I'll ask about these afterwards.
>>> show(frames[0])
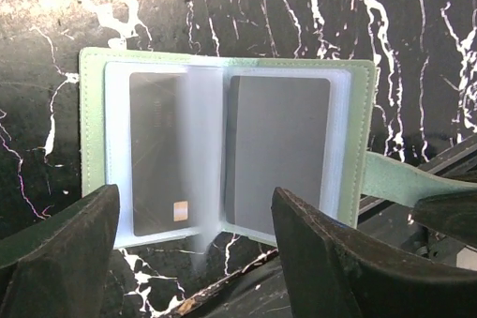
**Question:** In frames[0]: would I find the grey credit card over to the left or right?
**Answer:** left

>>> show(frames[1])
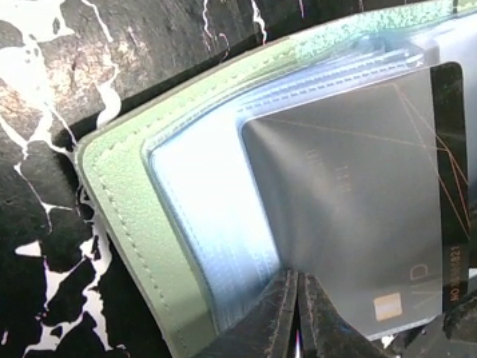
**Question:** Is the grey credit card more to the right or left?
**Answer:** right

